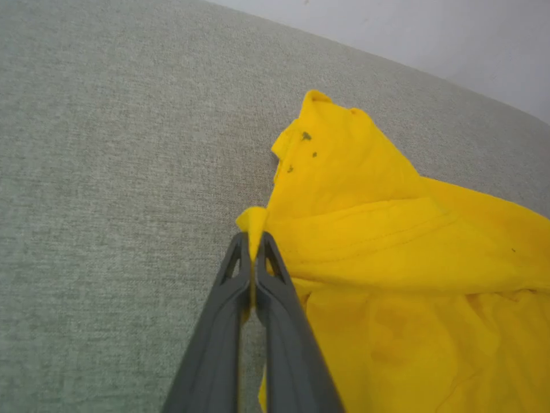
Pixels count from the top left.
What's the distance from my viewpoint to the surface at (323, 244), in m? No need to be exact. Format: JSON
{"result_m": 0.14}
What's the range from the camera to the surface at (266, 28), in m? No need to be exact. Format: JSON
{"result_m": 0.29}
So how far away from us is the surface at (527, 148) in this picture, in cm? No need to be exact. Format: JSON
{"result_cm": 33}
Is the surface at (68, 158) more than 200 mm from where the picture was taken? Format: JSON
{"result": false}
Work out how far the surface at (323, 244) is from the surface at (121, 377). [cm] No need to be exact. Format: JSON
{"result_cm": 10}
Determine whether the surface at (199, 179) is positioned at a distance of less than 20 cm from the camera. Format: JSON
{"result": true}
